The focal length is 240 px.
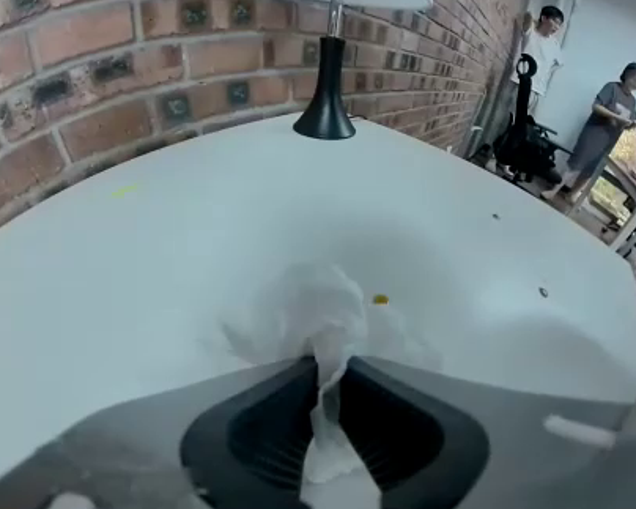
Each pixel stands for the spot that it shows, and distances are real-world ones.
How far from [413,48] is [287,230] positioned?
2.412 ft

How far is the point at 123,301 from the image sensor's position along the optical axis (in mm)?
129

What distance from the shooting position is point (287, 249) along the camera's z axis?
0.17 meters

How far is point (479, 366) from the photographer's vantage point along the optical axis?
11.9cm

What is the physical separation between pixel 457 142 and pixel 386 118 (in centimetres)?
108.7

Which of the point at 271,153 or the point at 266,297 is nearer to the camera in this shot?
the point at 266,297

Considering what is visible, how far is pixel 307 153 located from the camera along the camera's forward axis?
0.28 m

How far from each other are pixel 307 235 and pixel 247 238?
0.149ft

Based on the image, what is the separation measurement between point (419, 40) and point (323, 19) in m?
0.42

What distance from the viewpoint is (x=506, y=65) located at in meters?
1.46

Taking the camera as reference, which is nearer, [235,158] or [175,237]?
[175,237]

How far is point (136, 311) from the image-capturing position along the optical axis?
127mm

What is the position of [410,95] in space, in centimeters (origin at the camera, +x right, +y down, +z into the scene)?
(30.4, -51.9, 65.5)

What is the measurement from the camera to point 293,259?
0.541ft

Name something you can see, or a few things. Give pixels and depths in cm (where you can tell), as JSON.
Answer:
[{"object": "white table", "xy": [126, 282], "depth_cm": 13.9}, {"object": "brick wall", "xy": [46, 18]}]

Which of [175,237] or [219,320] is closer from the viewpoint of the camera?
[219,320]

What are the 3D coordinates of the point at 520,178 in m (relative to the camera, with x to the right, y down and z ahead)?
(1.655, -0.593, 1.538)

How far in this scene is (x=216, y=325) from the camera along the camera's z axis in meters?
0.13
